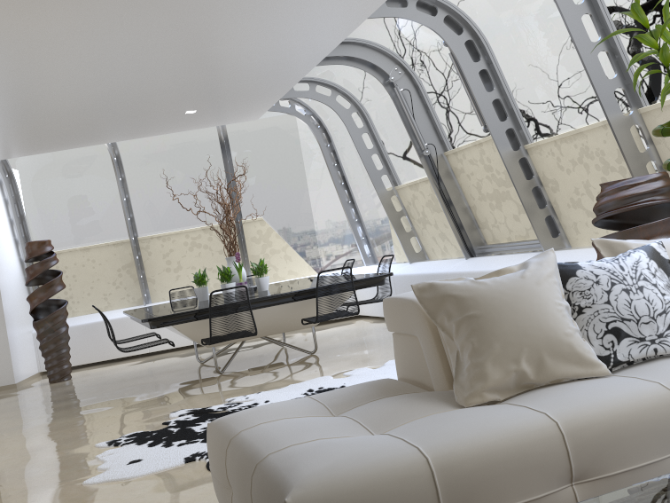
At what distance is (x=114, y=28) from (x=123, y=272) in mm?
6596

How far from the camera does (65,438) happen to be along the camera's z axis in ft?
20.2

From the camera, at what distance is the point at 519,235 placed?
7999 millimetres

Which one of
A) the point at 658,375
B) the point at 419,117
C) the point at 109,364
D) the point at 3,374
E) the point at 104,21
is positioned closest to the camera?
the point at 658,375

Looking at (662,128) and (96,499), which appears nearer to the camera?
(662,128)

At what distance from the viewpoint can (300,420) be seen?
303 centimetres

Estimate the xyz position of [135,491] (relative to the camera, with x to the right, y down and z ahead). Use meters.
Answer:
(-1.08, 1.29, 4.29)

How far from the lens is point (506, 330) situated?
2.90m

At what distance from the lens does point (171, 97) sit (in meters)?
8.00

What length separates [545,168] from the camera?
7073 mm

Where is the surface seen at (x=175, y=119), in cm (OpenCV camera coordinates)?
(-188, -155, 920)

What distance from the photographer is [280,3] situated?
560 cm

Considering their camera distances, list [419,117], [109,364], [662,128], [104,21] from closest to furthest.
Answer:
[662,128], [104,21], [419,117], [109,364]

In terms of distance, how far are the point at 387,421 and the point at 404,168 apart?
7.16 metres

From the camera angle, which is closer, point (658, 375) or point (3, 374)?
point (658, 375)

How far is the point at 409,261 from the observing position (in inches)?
401

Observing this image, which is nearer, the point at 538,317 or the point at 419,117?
the point at 538,317

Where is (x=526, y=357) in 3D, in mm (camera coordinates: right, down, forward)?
(697, 385, 2867)

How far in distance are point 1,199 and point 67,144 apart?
1887 mm

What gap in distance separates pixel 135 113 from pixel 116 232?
342cm

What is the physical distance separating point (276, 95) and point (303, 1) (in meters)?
3.22

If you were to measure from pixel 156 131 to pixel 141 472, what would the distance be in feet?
19.6

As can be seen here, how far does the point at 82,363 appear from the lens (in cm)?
1128
